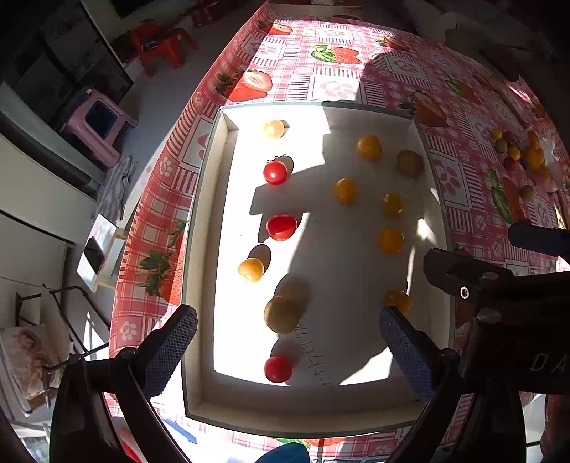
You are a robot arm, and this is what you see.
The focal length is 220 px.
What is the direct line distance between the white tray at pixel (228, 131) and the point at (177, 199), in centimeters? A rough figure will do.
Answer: 10 centimeters.
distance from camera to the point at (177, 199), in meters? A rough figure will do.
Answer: 0.19 meters.
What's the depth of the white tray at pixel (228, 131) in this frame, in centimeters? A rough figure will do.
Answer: 22 centimeters.
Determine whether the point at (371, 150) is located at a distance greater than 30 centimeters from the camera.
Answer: Nope.
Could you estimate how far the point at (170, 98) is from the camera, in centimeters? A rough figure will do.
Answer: 106 centimeters.
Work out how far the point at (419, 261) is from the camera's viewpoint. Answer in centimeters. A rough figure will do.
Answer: 17 centimeters.
